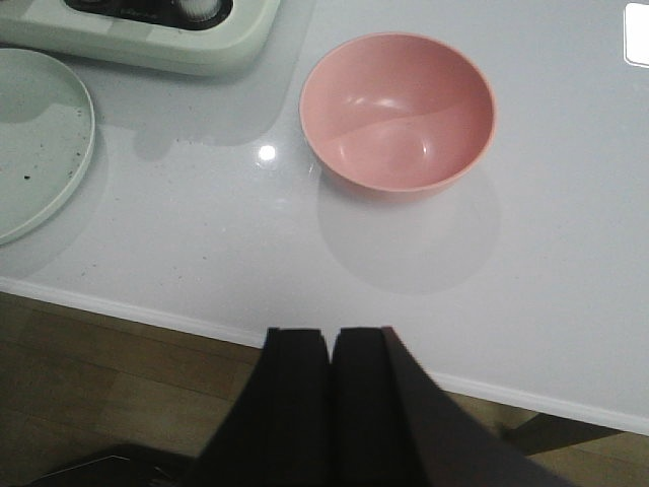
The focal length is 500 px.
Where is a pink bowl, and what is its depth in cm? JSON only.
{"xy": [398, 109], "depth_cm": 39.9}
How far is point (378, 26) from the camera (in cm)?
45.6
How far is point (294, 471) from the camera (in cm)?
6.9
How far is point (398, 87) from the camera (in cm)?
40.1
